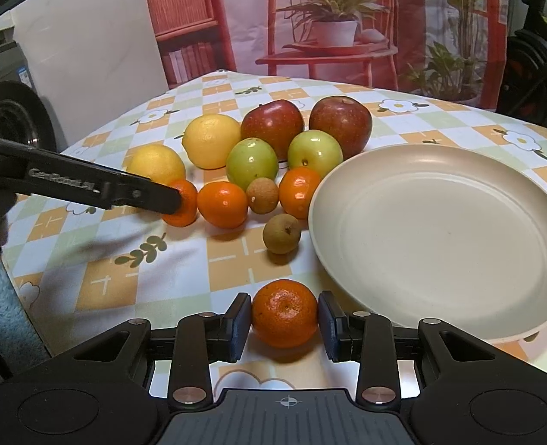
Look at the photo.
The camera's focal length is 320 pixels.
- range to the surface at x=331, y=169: 0.259 m.
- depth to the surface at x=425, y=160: 0.262 m.
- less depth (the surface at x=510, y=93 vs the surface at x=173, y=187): The surface at x=173, y=187.
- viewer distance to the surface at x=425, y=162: 0.262 m.
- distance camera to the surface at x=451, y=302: 0.168 m.
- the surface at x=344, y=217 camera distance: 0.234 m.
